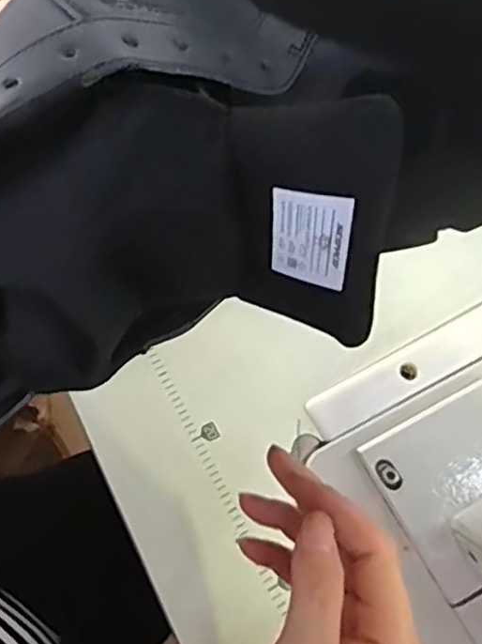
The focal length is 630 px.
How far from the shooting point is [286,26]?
27.1 centimetres

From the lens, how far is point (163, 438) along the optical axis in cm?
42.0

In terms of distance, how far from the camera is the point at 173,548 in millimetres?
395

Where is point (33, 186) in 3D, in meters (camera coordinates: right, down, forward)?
(-0.073, -0.047, 0.209)

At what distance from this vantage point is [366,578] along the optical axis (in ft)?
0.90

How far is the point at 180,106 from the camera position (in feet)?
0.70

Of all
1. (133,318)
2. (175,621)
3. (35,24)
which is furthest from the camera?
(175,621)

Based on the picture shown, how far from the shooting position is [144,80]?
0.21m

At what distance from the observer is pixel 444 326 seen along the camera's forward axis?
18.75 inches

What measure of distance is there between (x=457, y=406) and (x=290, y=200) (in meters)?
0.27

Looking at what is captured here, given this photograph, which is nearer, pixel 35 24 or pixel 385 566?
pixel 35 24

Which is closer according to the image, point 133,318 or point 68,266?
point 68,266

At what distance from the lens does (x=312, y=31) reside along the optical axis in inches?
10.73

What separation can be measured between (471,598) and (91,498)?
304 millimetres

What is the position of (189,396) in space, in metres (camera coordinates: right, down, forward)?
(-0.036, 0.050, 0.430)

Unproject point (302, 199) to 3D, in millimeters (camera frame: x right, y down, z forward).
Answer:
(20, -43, 219)

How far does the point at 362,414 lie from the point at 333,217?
0.25 meters

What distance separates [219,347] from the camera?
1.472 ft

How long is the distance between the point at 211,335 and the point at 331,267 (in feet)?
0.75

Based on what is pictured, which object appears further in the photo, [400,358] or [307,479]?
[400,358]

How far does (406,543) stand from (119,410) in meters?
0.20

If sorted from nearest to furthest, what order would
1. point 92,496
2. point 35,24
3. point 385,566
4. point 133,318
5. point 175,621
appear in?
1. point 35,24
2. point 133,318
3. point 385,566
4. point 175,621
5. point 92,496
